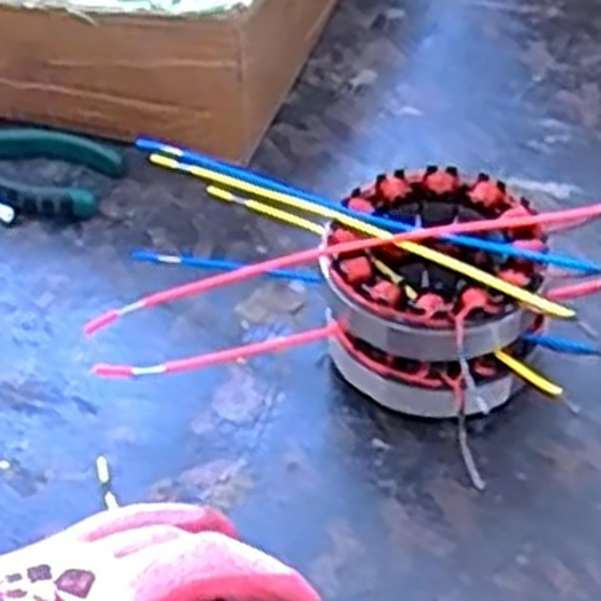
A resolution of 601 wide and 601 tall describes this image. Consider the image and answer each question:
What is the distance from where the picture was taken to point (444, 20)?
2.177 feet

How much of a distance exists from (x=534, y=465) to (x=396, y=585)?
0.076 meters

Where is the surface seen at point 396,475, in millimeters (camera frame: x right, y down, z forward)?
(37, 69, 447)

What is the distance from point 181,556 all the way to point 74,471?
0.118 m

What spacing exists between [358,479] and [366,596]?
0.170ft

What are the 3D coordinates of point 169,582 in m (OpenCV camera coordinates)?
(-0.040, 0.086, 0.341)

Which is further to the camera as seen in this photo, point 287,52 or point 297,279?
point 287,52

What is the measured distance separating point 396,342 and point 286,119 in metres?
0.211

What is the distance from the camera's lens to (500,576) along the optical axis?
417 millimetres

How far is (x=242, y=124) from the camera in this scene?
55.9cm

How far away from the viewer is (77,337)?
1.650 feet

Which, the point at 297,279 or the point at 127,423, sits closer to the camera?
the point at 127,423

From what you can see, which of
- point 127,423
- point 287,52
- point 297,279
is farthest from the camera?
point 287,52

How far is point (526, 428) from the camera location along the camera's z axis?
18.17 inches

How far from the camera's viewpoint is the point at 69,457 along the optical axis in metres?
0.454

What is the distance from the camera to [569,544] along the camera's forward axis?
1.393 ft

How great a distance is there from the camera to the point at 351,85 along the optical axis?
0.625m

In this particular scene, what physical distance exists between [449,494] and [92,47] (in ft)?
0.886

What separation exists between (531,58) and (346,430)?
274 mm

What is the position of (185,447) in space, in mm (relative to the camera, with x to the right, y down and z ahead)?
(-47, 60, 456)

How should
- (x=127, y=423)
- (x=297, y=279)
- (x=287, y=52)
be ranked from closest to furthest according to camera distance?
(x=127, y=423) < (x=297, y=279) < (x=287, y=52)

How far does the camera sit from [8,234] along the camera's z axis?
545 millimetres
